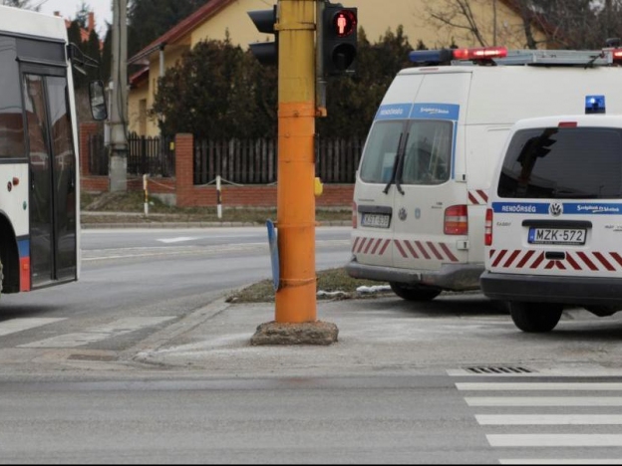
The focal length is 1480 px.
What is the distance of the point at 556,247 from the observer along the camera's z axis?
41.3 feet

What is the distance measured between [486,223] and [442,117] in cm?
212

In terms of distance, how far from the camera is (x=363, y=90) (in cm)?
4087

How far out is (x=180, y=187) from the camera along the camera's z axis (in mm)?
39199

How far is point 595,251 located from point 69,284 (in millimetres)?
9462

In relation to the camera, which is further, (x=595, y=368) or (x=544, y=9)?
(x=544, y=9)

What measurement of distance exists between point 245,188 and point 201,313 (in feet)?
77.5

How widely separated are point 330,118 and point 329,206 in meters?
2.53

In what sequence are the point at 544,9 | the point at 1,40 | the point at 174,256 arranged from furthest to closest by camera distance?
the point at 544,9
the point at 174,256
the point at 1,40

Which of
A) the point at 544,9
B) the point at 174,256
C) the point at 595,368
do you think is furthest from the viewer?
the point at 544,9

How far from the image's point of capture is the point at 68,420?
8.76 m

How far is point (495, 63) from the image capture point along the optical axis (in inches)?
612

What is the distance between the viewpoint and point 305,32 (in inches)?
487

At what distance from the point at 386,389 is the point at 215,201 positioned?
96.4 ft

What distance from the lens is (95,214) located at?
36612mm

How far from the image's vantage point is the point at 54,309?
16807mm

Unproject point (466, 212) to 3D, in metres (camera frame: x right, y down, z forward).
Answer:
(1.56, -0.20, 14.78)

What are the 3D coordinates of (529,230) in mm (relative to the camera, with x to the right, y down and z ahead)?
(1903, -22, 12837)

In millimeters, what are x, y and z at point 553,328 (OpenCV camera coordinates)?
(2277, 893, 13852)

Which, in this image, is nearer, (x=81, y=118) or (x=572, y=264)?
(x=572, y=264)

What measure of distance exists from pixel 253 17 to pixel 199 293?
6.61 m

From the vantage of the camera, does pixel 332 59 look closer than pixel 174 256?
Yes

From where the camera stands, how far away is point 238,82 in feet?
132
